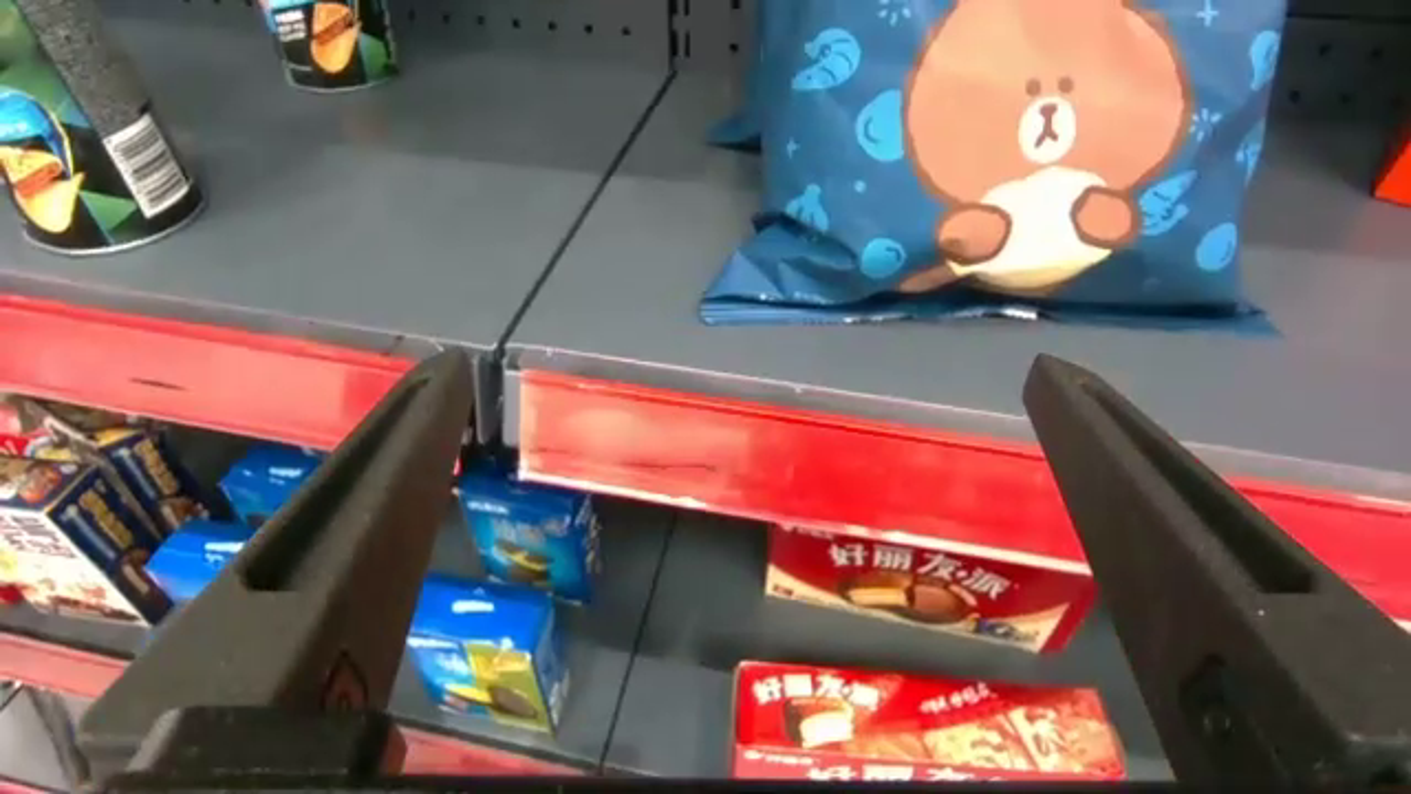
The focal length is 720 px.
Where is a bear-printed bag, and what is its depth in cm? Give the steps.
Location: (1010, 142)
Edge pixels: (763, 162), (1255, 162)
Size in the image = 1255 - 763 = 492 px
Real size ≈ 16.7 cm
Depth = focal length * real size / size in the image = 720 * 16.7 / 492 = 24.4 cm
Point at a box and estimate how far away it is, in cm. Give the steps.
Location: (834, 724)
Edge pixels: (735, 719), (1116, 736)
Size in the image = sqrt((1116 - 735)^2 + (736 - 719)^2) = 381 px
Real size ≈ 24.8 cm
Depth = focal length * real size / size in the image = 720 * 24.8 / 381 = 46.9 cm
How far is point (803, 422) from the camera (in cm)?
24.3
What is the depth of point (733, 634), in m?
0.619
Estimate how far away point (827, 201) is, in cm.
25.5
